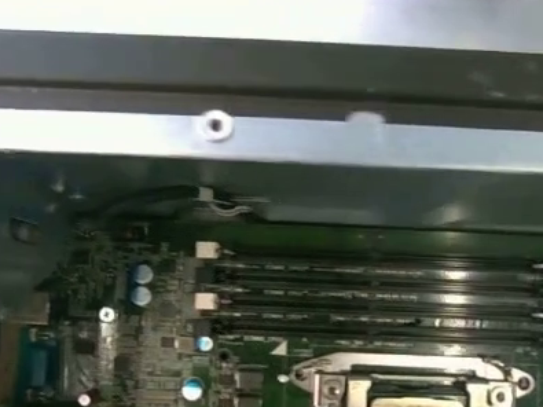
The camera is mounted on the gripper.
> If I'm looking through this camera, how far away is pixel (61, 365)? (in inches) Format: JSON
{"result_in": 8.5}
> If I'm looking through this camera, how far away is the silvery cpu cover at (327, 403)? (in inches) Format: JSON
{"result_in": 8.5}
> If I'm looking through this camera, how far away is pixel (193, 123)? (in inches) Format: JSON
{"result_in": 3.3}
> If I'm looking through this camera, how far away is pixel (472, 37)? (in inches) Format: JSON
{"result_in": 11.0}
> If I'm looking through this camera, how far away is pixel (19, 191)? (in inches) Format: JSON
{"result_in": 5.4}
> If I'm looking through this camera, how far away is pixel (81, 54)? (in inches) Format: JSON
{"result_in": 3.3}
